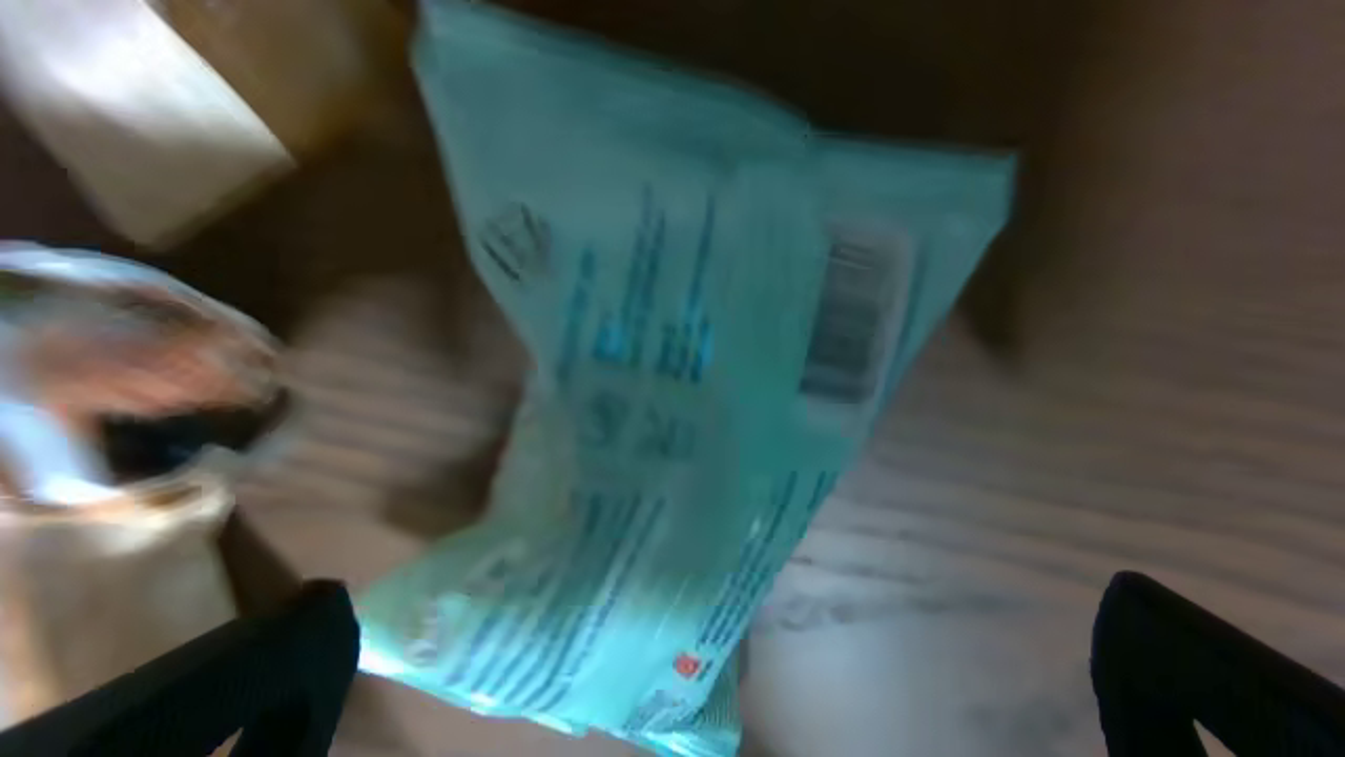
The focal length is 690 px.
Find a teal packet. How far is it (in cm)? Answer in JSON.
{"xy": [726, 255], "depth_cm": 8.9}
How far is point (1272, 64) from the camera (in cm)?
10.8
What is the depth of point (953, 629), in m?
0.147
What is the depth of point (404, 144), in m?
0.123
